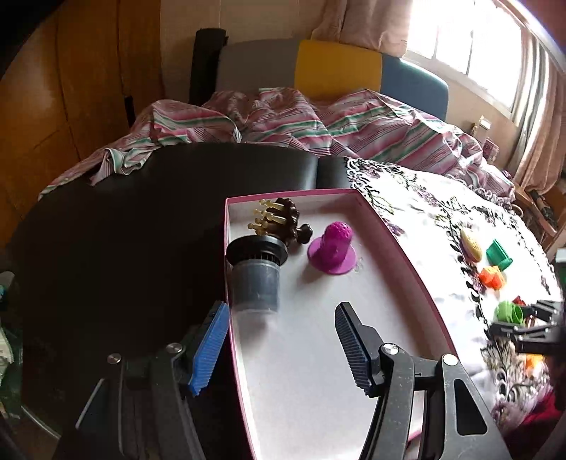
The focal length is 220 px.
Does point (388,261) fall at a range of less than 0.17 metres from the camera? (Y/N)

N

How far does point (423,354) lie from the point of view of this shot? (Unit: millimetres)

167

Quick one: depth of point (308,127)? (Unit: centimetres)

58.1

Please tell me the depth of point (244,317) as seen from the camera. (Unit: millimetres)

196

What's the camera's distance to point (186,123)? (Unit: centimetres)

54.0

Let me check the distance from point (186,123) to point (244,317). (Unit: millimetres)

618

